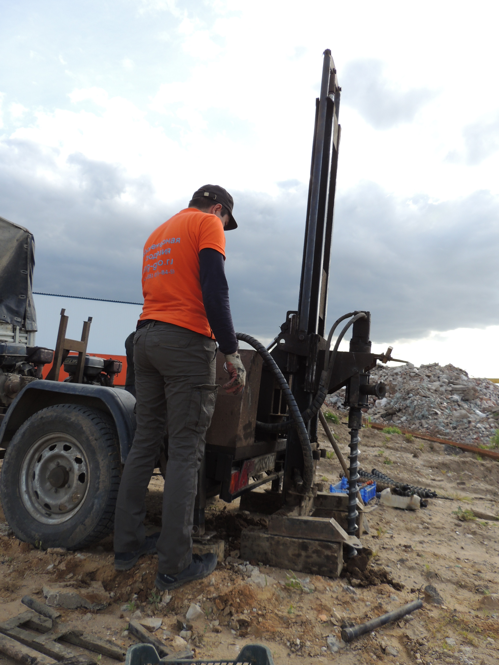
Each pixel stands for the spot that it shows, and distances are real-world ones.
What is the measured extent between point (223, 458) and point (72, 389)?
1.22 m

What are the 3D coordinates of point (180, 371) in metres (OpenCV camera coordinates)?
(-0.40, 0.23, 2.66)

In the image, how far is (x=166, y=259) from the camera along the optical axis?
2.87 m

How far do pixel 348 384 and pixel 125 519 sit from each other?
1.87m

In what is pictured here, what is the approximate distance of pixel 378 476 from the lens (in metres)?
6.57

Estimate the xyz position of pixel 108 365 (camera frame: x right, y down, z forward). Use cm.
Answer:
(-157, 37, 508)

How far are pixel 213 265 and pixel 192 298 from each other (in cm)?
25

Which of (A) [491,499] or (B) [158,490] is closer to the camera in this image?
(B) [158,490]

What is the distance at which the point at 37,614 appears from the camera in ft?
7.50

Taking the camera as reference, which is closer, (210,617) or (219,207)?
(210,617)

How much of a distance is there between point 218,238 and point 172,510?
1621mm

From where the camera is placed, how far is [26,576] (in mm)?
2752

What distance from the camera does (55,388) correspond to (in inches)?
131

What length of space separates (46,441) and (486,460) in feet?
27.5

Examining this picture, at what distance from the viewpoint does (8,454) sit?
3311 mm

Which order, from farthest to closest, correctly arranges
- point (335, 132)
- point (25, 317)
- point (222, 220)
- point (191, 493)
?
point (25, 317)
point (335, 132)
point (222, 220)
point (191, 493)

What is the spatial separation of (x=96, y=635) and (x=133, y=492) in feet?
2.52

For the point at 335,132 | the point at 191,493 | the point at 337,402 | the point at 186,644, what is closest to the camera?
the point at 186,644

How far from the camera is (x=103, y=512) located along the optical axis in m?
2.93

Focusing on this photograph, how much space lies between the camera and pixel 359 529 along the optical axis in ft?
12.9

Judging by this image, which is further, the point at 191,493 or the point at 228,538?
the point at 228,538

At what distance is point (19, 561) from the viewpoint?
9.56 ft

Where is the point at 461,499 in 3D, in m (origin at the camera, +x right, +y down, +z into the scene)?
(2.76, 2.18, 5.93)
